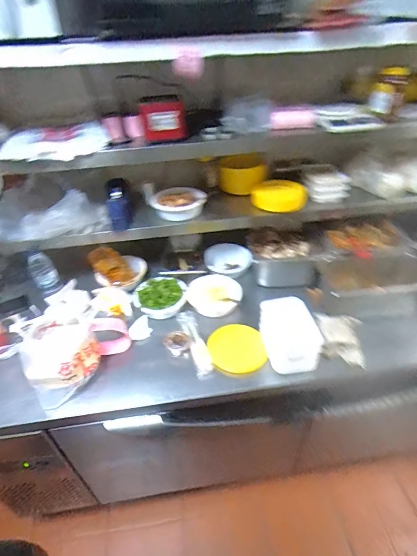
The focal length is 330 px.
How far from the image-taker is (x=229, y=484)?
135.2 cm

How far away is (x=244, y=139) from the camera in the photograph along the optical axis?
41.77 inches

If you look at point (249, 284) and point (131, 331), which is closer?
point (131, 331)

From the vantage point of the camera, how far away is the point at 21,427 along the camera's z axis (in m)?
0.83

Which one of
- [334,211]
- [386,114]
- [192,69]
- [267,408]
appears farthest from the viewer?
[334,211]

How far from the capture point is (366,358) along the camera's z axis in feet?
3.70

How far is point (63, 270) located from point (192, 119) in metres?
0.77

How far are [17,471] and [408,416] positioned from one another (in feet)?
4.65

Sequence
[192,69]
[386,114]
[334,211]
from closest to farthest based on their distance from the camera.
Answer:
[192,69] → [386,114] → [334,211]

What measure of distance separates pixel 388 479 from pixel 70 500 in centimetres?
121.9

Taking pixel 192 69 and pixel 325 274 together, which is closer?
pixel 192 69

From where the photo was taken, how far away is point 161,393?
0.87 m

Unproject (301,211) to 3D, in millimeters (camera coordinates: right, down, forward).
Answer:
(332, -235, 1177)

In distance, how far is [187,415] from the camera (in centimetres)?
87.9

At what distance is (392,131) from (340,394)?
94.3 cm

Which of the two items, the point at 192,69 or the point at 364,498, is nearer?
the point at 192,69

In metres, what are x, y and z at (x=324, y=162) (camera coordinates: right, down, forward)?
(0.448, -0.444, 1.276)

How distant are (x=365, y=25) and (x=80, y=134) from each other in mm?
834

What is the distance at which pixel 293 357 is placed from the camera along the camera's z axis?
2.843ft

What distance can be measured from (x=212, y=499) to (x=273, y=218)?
1157 mm

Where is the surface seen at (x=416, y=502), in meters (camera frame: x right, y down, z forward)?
(0.821, 0.887, 1.306)

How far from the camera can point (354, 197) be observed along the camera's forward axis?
1.26 m

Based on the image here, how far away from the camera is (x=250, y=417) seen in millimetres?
899
